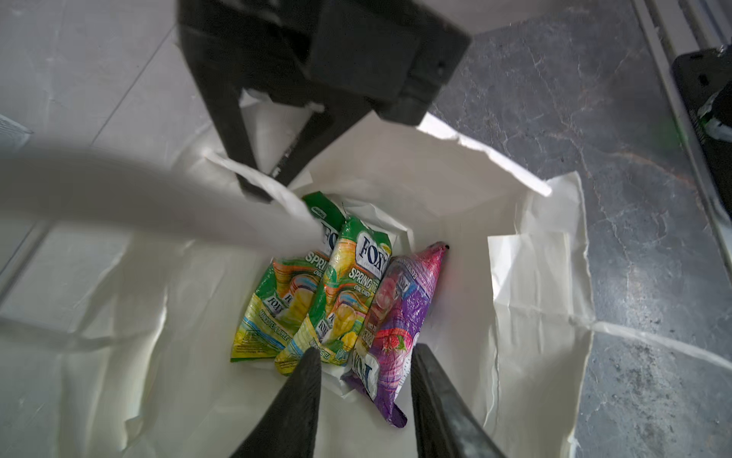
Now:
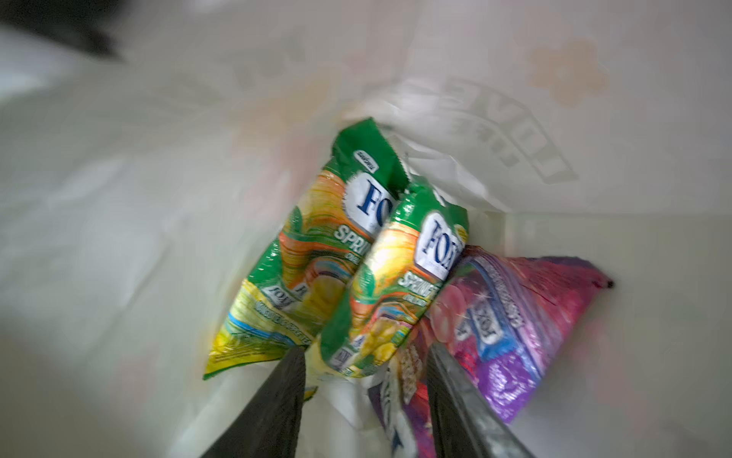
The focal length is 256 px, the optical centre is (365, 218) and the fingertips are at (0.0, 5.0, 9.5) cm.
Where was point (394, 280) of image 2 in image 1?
[346, 273]
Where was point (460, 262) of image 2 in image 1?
[389, 266]
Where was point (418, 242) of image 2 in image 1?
[356, 248]
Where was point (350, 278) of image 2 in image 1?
[318, 284]
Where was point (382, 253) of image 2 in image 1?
[336, 257]
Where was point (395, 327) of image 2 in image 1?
[353, 315]
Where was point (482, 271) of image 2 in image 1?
[399, 264]
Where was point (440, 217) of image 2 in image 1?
[367, 235]
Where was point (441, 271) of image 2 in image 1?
[375, 269]
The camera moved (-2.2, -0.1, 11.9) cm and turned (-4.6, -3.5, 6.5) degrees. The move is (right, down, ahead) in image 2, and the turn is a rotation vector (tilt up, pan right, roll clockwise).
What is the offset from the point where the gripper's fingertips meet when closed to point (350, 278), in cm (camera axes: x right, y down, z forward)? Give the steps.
Same point in image 1: (318, 284)
Lens distortion: small, but non-square pixels can throw off triangulation
Depth ≈ 18.1 cm
Right of the camera ≈ -1.0 cm
Down from the camera ≈ 3.9 cm
From the fingertips = (right, down, depth) - fingertips = (-1.0, 3.9, 18.1) - (0.0, 5.0, 9.5) = (-1.0, -1.1, 8.6) cm
If I closed now, would that point be between the fingertips? no
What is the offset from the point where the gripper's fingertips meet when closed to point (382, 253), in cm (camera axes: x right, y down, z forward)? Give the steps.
Same point in image 1: (336, 257)
Lens distortion: small
Without the rotation = (336, 257) rotated by (4.6, 3.5, -6.5) degrees = (355, 238)
Parallax in x = 355 - 382 = -27 px
Pixels from centre = 355 - 365 = -10 px
Depth = (focal length × move right - pixels from centre × move ahead) / parallax = (256 × (-2.2) - (-10) × 11.9) / (-27) = (-563.2 - (-119)) / (-27) = -444.2 / (-27) = 16.5 cm
Right of the camera = (x - centre x) × depth / focal length = (382 - 365) × 16.5 / 256 = 1.1 cm
Down from the camera = (y - centre y) × depth / focal length = (253 - 218) × 16.5 / 256 = 2.3 cm
From the fingertips = (right, down, depth) - fingertips = (1.1, 2.3, 16.5) - (0.0, 5.0, 9.5) = (1.1, -2.7, 7.0) cm
If I closed now, would that point be between the fingertips? no
